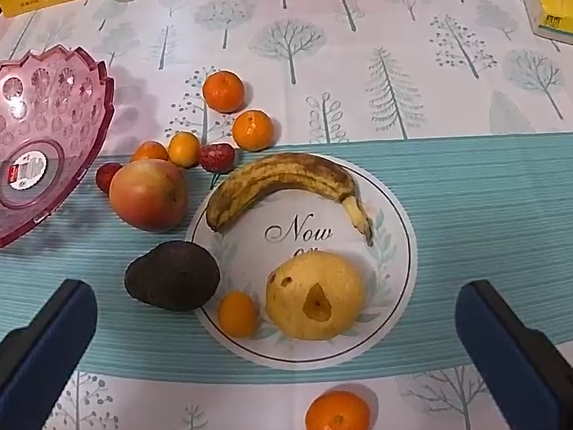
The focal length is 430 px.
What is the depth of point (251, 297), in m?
0.34
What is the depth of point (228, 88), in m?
0.44
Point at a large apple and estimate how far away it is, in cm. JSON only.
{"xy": [147, 195], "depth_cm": 33.9}
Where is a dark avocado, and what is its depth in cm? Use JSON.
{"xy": [171, 275], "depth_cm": 30.9}
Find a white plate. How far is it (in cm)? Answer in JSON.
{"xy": [387, 237], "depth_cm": 36.3}
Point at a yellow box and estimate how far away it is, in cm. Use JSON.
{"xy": [571, 17], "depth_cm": 46.9}
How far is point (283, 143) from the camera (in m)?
0.43
